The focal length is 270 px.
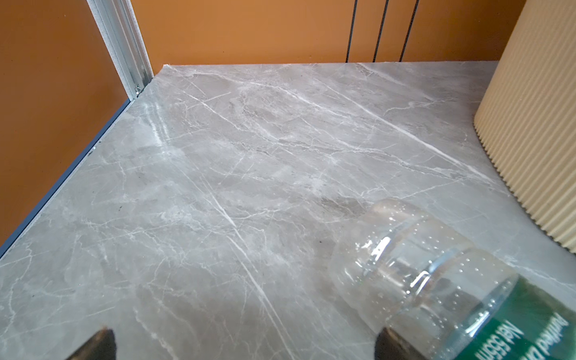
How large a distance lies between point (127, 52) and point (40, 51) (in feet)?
0.469

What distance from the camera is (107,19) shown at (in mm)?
364

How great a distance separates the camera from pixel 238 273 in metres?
0.189

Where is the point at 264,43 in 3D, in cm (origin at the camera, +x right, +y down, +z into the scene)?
(-3.9, -19.1, 41.4)

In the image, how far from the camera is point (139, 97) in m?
0.360

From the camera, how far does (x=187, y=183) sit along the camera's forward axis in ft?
0.814

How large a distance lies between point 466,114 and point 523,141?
3.24 inches

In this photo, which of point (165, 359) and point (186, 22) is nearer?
point (165, 359)

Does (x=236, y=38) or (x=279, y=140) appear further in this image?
(x=236, y=38)

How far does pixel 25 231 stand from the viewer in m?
0.207

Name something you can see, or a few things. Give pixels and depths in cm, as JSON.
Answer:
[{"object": "green label", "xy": [522, 348], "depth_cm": 11.0}]

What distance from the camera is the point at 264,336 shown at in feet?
0.532

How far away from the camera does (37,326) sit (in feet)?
0.513

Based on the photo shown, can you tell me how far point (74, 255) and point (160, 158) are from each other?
117 millimetres

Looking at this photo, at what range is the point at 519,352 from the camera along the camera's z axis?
109mm

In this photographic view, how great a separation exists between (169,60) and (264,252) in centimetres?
37.9

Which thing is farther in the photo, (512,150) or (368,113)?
(368,113)

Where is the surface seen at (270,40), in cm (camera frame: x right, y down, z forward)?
(-2.9, -19.4, 41.1)
